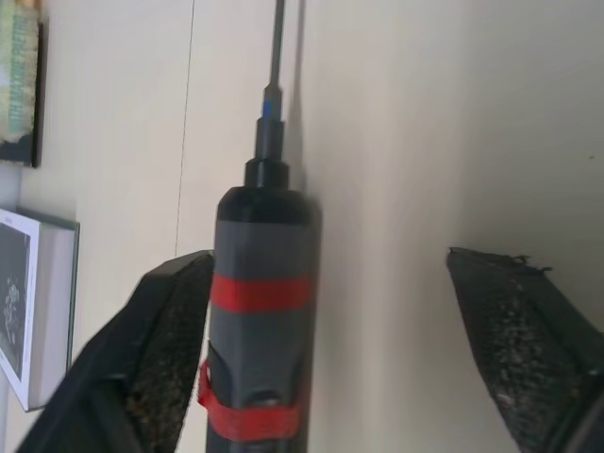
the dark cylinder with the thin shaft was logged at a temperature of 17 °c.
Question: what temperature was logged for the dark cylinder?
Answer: it was logged at 17 °c.

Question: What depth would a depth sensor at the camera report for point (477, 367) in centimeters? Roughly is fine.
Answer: Depth: 9 cm.

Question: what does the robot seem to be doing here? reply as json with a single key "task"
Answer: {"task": "reaching for the dark cylindrical object with a thin shaft"}

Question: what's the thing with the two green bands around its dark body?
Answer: the bands are red, not green

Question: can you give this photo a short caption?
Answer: gripper over a dark tool on a pale surface

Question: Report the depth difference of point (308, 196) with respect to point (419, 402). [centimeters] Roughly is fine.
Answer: Point (308, 196) is farther by 3 cm.

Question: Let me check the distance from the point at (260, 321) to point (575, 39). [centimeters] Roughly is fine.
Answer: The distance is about 11 cm.

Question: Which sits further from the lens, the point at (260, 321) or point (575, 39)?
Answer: My answer is the point at (260, 321).

